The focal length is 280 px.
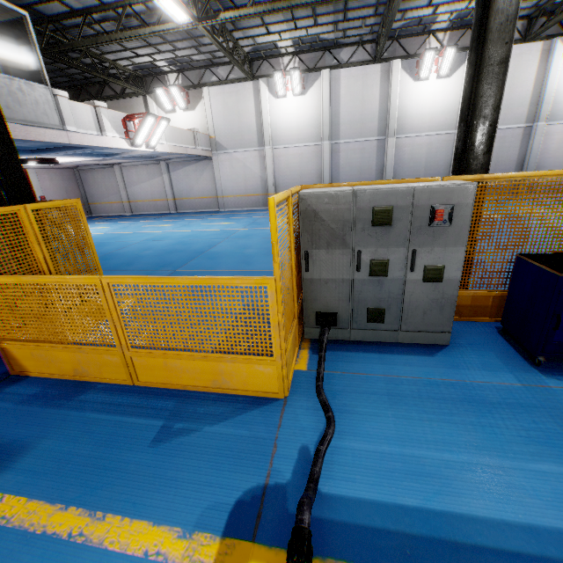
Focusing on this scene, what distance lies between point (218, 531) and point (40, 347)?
3.32 meters

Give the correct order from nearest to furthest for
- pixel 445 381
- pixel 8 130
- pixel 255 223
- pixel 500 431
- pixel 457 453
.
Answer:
pixel 457 453
pixel 500 431
pixel 445 381
pixel 8 130
pixel 255 223

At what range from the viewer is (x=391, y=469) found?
2.44 metres

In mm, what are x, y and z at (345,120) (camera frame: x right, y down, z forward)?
(4039, -10168, 17828)

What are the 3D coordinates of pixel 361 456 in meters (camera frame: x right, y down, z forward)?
(0.73, 1.59, 2.57)

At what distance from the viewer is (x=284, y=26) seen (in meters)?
14.0

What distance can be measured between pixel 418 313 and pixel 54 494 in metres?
4.35

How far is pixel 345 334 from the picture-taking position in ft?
14.0

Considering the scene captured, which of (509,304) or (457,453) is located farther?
(509,304)

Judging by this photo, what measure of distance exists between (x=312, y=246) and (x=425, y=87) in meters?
18.5

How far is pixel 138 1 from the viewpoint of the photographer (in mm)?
11078

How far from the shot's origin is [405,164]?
18.1 metres

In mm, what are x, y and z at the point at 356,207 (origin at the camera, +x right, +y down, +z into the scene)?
(947, -936, 3545)

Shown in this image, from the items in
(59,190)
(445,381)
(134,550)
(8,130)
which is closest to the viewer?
(134,550)

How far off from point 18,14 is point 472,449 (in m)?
14.1

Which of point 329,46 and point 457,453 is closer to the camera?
point 457,453

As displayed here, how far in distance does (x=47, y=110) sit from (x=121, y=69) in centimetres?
1192

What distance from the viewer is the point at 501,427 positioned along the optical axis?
2750mm

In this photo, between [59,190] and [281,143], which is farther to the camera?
[59,190]

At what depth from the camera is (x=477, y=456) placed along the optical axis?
8.17ft

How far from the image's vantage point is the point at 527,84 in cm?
1559

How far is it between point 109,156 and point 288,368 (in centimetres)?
1682

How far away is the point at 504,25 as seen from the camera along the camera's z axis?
12.7ft
